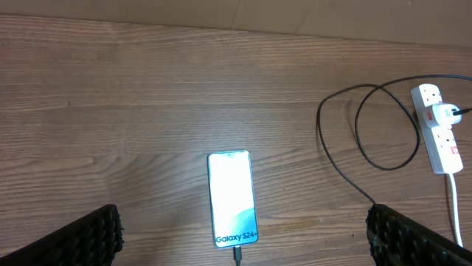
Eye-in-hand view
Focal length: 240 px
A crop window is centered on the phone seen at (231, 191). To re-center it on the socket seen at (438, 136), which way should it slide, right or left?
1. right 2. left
1.
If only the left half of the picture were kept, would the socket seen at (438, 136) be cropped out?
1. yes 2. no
1.
